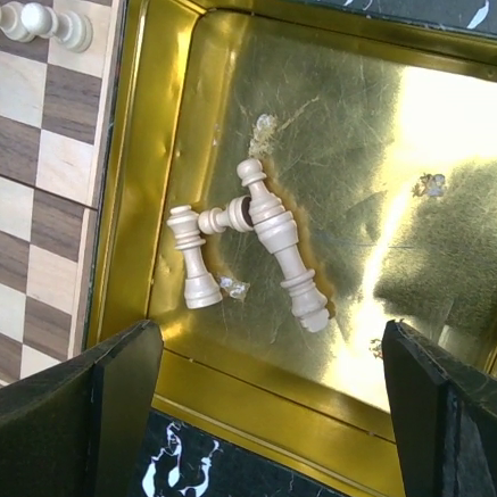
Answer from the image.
1. Distance from the jaw tips to the gold tray seen at <483, 145> along the approach axis? (in millimeters)
79 mm
